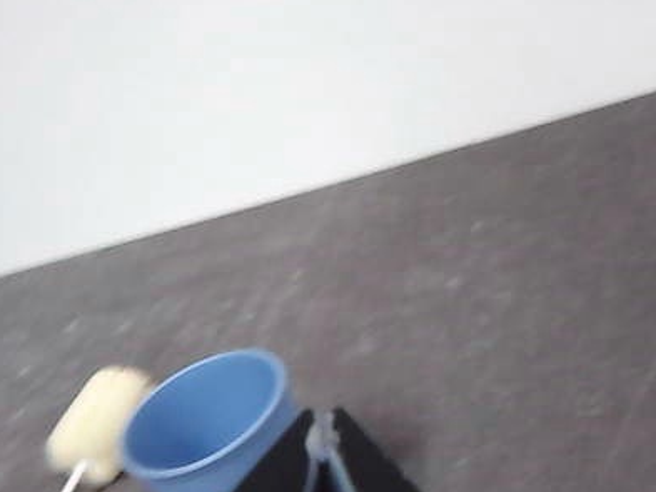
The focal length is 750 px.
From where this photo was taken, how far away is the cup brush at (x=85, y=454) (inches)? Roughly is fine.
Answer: 19 in
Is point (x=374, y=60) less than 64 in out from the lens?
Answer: yes
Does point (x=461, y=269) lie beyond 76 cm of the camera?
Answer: no
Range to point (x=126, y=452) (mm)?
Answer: 336 mm
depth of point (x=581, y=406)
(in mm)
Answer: 400 mm
